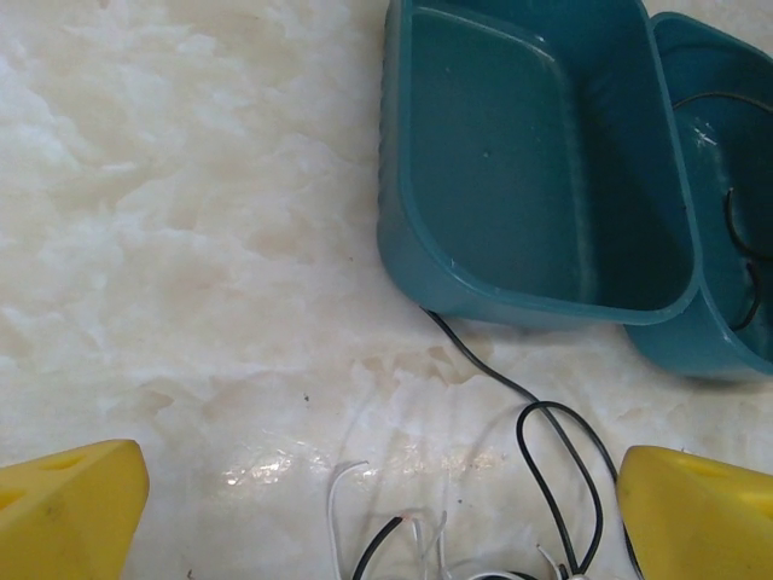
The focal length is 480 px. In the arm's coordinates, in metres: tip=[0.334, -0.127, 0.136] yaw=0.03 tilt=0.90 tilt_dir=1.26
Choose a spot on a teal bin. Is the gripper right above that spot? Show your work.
Teal bin: pixel (535, 206)
Going straight down, the gripper lands at: (267, 474)
Offset right in the picture ~ 0.148 m
Offset up in the picture ~ 0.158 m
Picture right, in the arm's axes = (cos(yaw), sin(yaw)) = (cos(0.03), sin(0.03)) = (1.000, 0.030)
Picture up, in the arm's axes = (-sin(yaw), cos(yaw)) = (-0.030, 1.000)
Move = offset right * picture right + offset up * picture up = 0.148 * (1.000, 0.030) + 0.158 * (-0.030, 1.000) = (0.143, 0.162) m
New position = tip + move = (0.334, -0.127) + (0.143, 0.162) = (0.477, 0.035) m
Distance to move = sqrt(0.143**2 + 0.162**2) = 0.216 m
Lined up (within 0.02 m)? 0.216 >= 0.02, so no
